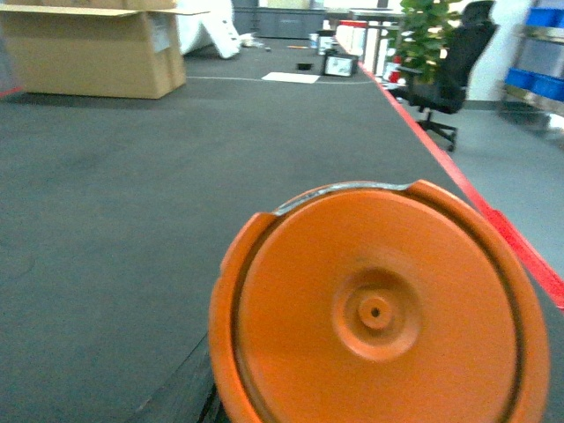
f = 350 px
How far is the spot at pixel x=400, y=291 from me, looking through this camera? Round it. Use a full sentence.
The z-distance from the camera to the spot at pixel x=400, y=291 is 7 cm.
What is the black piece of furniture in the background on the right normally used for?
Sitting on
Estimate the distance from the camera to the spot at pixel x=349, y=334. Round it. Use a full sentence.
In camera coordinates, the spot at pixel x=349, y=334 has a depth of 8 cm.
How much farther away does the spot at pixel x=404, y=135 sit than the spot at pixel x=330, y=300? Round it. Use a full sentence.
The spot at pixel x=404, y=135 sits deeper in the scene than the spot at pixel x=330, y=300, by 86 cm.
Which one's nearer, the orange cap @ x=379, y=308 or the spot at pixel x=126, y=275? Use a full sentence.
In the depth comparison of the orange cap @ x=379, y=308 and the spot at pixel x=126, y=275, the closer one is the orange cap @ x=379, y=308.
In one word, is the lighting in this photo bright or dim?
Bright
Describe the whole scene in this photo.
A round orange plastic object with a raised ring and a small hole in its middle fills the lower right, close to the camera. Behind it is a wide dark grey surface with a red strip along its right side. Farther back are a cardboard box, some small items, a green plant and a black office chair.
